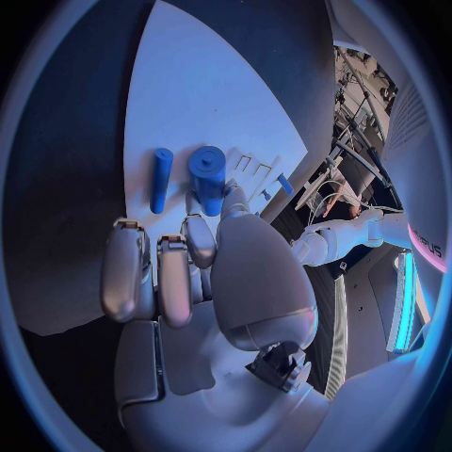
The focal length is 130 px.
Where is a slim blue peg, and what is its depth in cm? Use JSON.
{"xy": [160, 178], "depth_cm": 8.9}
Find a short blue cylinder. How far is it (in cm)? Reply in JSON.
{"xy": [206, 178], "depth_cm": 9.8}
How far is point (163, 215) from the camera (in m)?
0.143
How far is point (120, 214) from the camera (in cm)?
10.2
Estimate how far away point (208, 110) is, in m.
0.086
